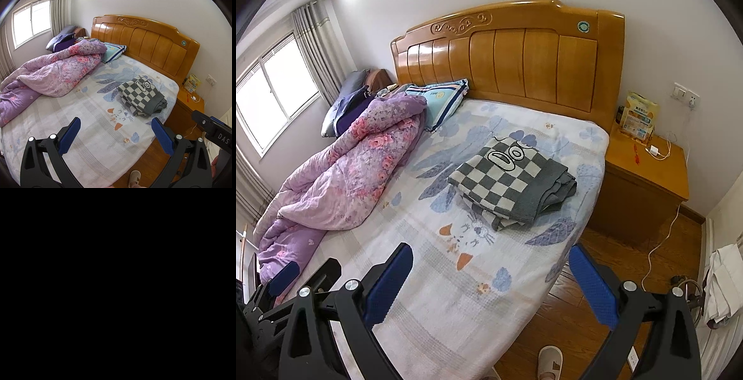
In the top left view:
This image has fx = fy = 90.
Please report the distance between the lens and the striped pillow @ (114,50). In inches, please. 44.0
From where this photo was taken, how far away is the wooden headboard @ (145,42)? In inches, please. 36.7
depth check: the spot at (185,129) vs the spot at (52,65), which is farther spot at (185,129)
